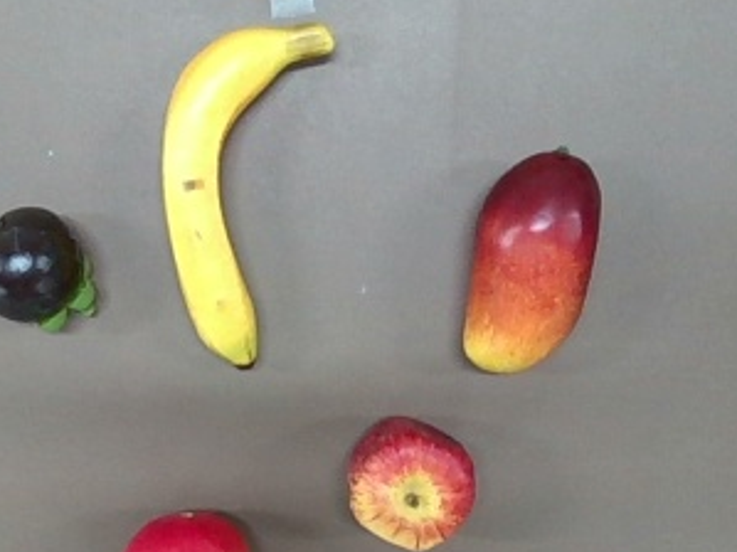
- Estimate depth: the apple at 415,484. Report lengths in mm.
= 497
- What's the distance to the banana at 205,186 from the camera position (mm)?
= 498
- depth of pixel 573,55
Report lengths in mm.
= 538
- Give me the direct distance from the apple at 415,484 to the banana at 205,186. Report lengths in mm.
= 190
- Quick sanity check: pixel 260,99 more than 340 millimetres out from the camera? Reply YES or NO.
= YES
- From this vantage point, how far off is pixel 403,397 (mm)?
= 555
